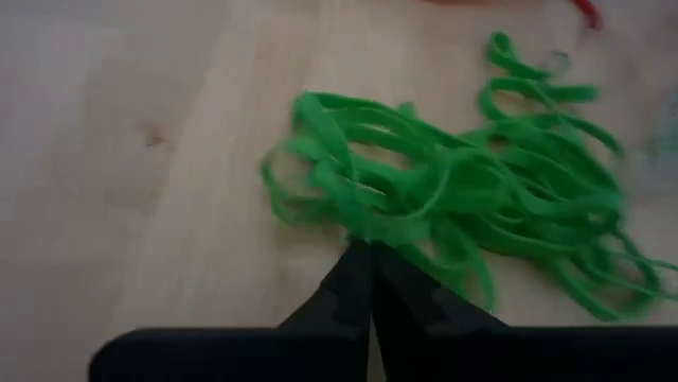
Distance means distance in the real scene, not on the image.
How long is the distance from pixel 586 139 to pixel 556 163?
1.30 inches

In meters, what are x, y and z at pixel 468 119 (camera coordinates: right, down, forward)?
(0.055, -0.032, 0.149)

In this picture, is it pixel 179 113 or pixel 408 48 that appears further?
pixel 408 48

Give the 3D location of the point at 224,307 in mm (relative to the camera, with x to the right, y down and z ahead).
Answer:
(-35, 34, 102)

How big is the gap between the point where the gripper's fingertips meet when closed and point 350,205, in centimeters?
1.7

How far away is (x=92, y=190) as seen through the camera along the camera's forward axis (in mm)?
114

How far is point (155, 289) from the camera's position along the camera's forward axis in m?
0.10

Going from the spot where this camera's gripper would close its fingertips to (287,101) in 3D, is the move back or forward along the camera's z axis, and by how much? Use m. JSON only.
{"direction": "forward", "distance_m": 0.033}

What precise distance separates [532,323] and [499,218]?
0.114ft

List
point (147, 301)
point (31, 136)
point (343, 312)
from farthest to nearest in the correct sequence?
point (31, 136) → point (147, 301) → point (343, 312)

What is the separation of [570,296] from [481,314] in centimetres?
7.5

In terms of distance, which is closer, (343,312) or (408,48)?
(343,312)

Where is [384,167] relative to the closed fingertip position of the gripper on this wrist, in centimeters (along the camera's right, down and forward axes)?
(0.5, -2.8, 1.0)

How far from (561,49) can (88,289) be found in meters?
0.23

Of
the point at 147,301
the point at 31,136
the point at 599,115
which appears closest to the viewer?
the point at 147,301

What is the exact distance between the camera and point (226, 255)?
0.11 meters

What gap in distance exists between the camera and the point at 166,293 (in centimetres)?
10.2

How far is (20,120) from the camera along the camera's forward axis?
12.4 cm

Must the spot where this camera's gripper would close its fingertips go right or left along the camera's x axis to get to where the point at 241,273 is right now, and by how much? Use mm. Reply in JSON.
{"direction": "left", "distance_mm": 41}

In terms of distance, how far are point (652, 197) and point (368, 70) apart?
0.13 m

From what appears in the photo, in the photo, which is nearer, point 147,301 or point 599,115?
point 147,301

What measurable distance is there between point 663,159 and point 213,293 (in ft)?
0.64

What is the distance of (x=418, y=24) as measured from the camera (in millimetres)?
177

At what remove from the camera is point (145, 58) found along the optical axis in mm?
145

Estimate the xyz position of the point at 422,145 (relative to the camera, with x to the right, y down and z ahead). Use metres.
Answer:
(0.030, -0.018, 0.126)

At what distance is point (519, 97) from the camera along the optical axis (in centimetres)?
15.8

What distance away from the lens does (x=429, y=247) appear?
114 mm
